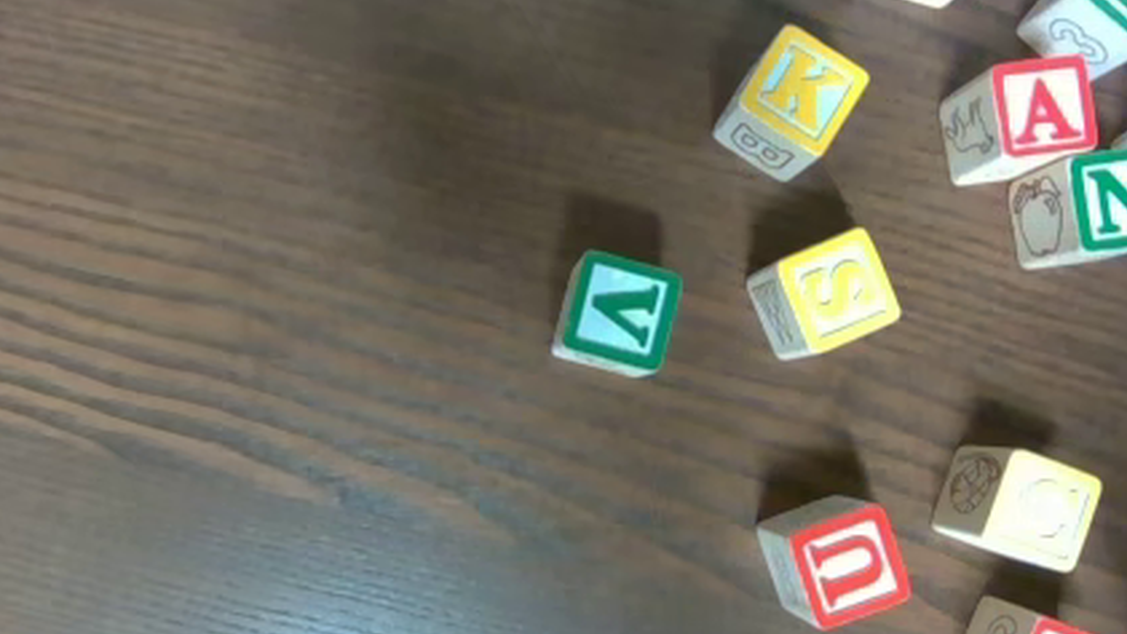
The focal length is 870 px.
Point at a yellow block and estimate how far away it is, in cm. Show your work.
Position in the image: (809, 84)
Edge pixels: (760, 62), (845, 117)
Size in the image = √((845 − 760)² + (117 − 62)²) = 101 px
Actual size ≈ 3.1 cm
Distance = focal length × actual size ÷ size in the image = 870 × 3.1 ÷ 101 = 26.7 cm
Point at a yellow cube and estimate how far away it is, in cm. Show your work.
Position in the image: (820, 290)
Edge pixels: (761, 322), (885, 272)
Size in the image = √((885 − 761)² + (322 − 272)²) = 134 px
Actual size ≈ 3.9 cm
Distance = focal length × actual size ÷ size in the image = 870 × 3.9 ÷ 134 = 25.3 cm
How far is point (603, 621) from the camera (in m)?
0.285
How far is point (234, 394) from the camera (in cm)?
28.5
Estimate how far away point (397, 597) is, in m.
0.284
